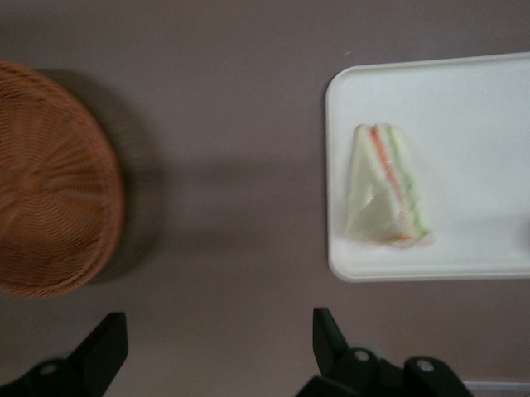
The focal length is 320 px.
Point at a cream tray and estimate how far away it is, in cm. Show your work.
Location: (464, 91)
Opposite edges: (426, 61), (431, 280)
Size in the image = sqrt((431 - 426)^2 + (280 - 61)^2) = 219 px
Actual size: about 27.4 cm
Distance = focal length * actual size / size in the image = 320 * 27.4 / 219 = 40.0 cm
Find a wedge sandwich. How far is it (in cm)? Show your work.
Location: (386, 186)
Opposite edges: (386, 244), (392, 126)
Size in the image = sqrt((392 - 386)^2 + (244 - 126)^2) = 118 px
Actual size: about 15.0 cm
Distance = focal length * actual size / size in the image = 320 * 15.0 / 118 = 40.7 cm
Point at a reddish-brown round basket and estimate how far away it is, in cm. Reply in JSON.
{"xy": [45, 183], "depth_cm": 42.4}
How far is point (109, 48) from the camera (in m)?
0.39
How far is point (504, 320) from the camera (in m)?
0.43
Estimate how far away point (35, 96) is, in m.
0.39
